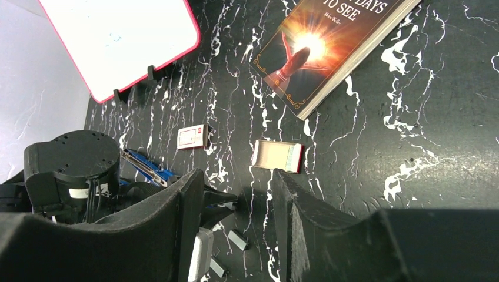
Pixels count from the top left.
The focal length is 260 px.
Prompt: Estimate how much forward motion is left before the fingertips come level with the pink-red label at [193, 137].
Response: 0.22 meters

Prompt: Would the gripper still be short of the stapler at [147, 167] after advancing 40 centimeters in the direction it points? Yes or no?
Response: no

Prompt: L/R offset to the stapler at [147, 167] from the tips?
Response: left: 0.20 meters

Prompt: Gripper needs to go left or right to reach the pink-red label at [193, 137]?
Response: left

